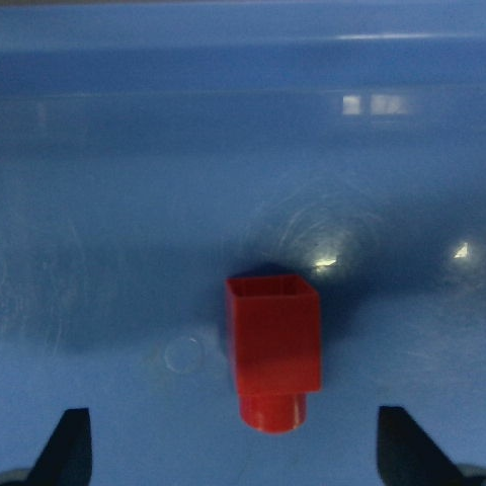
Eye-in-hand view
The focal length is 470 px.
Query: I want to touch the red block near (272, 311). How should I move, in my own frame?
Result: Right 1.4 cm, up 3.3 cm and forward 1.2 cm.
